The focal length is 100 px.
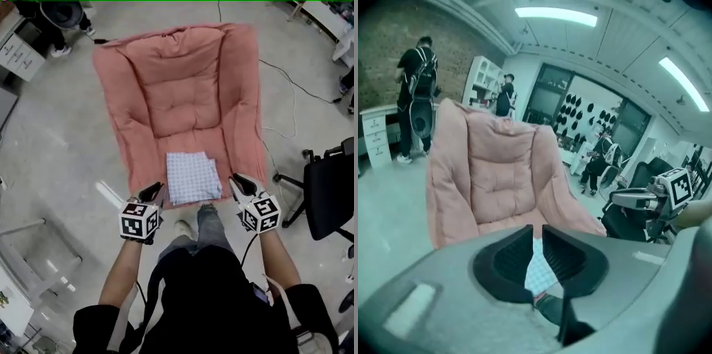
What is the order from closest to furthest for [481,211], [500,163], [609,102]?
[481,211], [500,163], [609,102]

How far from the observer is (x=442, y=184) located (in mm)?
228

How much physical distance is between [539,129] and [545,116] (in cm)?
273.3

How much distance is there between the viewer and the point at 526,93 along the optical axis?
7.987 ft

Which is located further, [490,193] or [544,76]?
[544,76]

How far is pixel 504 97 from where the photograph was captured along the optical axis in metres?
1.80

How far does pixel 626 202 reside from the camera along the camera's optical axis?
0.609 feet

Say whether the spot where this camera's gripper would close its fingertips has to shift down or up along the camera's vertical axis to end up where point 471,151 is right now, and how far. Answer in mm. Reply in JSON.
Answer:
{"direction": "up", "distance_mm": 155}

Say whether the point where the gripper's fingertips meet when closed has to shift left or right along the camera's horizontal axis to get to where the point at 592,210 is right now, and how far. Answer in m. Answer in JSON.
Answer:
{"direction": "right", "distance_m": 0.946}

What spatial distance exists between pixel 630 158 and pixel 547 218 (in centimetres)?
340.0

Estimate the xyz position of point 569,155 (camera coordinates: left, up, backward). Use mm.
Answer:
(-1003, 636, -2930)

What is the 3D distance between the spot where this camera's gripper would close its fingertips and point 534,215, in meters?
0.50

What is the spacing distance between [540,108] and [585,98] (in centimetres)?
137.4

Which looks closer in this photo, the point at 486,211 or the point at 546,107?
the point at 486,211

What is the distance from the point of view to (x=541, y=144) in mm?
600

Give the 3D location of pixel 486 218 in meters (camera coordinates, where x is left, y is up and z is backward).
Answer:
(0.221, -0.192, -0.435)

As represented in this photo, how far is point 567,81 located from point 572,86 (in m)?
0.21

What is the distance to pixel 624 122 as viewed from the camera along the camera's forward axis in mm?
2226

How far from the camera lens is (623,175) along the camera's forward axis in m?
2.55

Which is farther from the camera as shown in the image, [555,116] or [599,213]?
[555,116]

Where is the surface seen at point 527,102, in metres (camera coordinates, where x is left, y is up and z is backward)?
(0.239, 2.200, -2.676)

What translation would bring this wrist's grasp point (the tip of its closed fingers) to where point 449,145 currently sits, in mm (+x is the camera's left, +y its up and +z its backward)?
(275, 145, -152)

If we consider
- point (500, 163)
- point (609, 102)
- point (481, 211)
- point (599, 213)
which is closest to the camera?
point (481, 211)

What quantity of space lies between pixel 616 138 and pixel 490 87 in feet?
12.54

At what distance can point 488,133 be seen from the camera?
1.373 feet

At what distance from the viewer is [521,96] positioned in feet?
8.18

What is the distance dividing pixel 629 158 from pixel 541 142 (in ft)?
11.03
